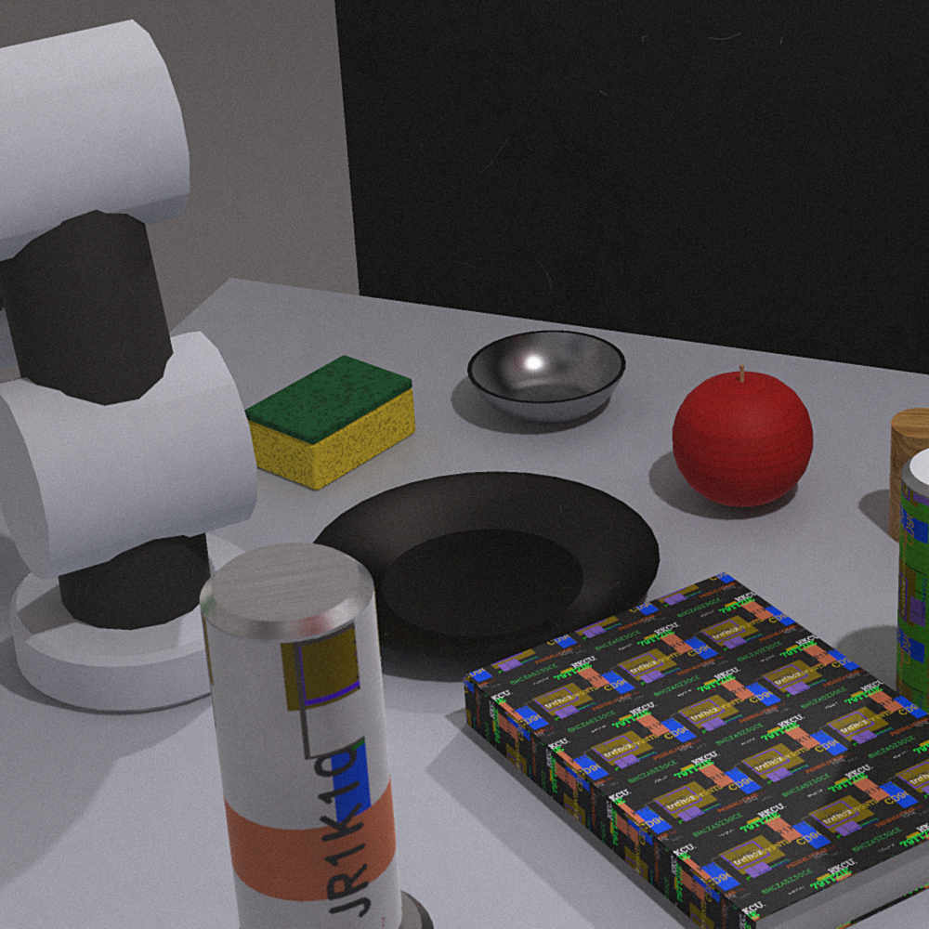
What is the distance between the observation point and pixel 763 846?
1.236m

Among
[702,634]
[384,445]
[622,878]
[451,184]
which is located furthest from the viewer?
[451,184]

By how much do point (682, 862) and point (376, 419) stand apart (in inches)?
18.50

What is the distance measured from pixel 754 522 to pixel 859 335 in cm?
43.2

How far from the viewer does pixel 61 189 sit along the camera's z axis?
4.360 feet

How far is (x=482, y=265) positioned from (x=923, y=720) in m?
0.803

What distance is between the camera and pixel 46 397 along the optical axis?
1361 mm

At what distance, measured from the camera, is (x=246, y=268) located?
4.052 m

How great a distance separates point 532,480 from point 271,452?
0.535 feet

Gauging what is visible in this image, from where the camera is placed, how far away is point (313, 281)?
4002 millimetres

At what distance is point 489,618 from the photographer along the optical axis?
146.4 centimetres

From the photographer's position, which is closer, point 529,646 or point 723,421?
point 529,646

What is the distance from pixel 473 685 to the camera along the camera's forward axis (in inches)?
53.75

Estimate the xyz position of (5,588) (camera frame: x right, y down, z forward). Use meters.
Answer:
(-0.259, 0.070, 1.527)

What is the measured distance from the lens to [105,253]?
1352 mm

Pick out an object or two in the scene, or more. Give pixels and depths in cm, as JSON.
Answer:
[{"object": "plate", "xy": [494, 561], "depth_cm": 151.4}, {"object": "sponge", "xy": [331, 421], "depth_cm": 159.8}]

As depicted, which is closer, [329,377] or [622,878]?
[622,878]

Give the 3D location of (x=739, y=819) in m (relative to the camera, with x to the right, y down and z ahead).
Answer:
(0.128, 0.165, 1.254)
